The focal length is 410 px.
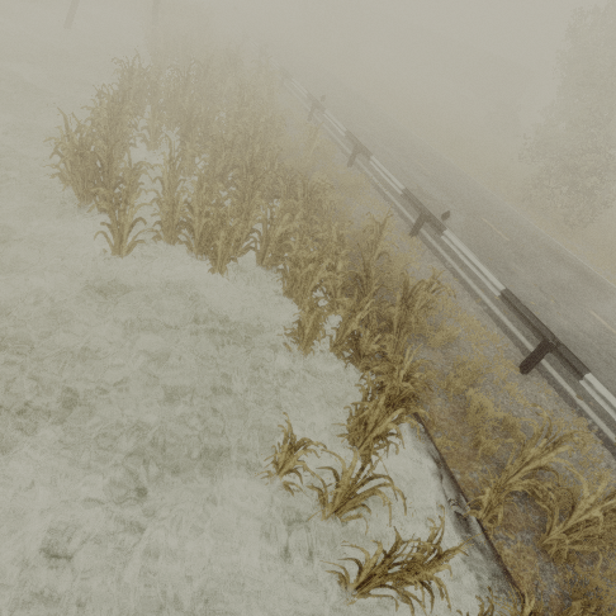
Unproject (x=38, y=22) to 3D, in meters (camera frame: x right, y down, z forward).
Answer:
(-12.56, -13.33, 18.51)

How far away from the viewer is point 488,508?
214 inches

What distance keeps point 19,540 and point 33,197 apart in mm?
7103

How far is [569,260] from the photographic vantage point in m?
14.6

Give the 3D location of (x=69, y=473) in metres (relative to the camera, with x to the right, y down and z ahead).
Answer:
(-2.86, 1.97, 4.82)

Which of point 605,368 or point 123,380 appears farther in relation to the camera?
point 605,368

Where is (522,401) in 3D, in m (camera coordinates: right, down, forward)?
(4.02, 1.74, 7.70)

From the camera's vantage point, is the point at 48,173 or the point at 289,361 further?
the point at 48,173

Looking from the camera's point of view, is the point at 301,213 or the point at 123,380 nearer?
the point at 123,380

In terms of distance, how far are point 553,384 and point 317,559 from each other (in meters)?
6.17

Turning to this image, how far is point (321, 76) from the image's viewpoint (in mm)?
28419

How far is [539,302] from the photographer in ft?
35.8

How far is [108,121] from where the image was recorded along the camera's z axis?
29.7ft

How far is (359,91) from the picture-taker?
96.6 ft

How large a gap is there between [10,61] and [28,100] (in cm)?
357

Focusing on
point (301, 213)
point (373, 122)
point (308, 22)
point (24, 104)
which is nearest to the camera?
point (301, 213)

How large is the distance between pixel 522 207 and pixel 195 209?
16.7 metres

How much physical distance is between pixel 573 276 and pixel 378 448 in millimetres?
10976

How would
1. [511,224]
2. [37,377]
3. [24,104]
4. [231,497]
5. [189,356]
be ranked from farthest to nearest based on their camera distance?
[511,224] → [24,104] → [189,356] → [37,377] → [231,497]

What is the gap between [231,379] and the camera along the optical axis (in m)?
6.64

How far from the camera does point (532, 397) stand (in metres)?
8.01

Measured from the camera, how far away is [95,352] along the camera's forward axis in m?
6.18
